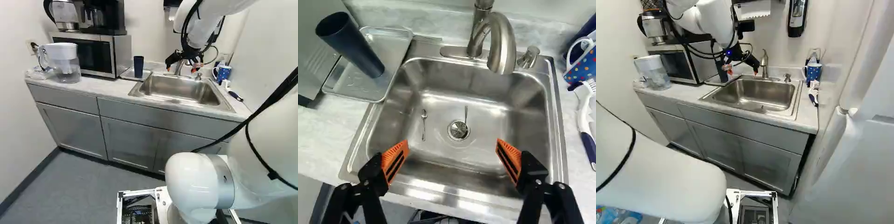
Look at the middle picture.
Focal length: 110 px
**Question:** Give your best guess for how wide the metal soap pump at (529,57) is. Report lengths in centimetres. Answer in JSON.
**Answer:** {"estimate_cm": 4.6}

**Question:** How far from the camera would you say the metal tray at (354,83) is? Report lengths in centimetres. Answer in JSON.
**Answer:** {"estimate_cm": 39.3}

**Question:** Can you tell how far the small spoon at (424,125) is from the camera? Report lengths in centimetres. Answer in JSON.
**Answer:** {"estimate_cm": 54.7}

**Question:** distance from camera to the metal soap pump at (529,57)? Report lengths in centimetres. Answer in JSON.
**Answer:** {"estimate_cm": 37.4}

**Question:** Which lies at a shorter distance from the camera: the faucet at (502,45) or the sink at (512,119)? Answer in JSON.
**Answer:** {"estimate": "faucet"}

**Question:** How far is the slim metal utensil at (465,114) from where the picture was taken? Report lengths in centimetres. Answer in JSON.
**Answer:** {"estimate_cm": 56.2}

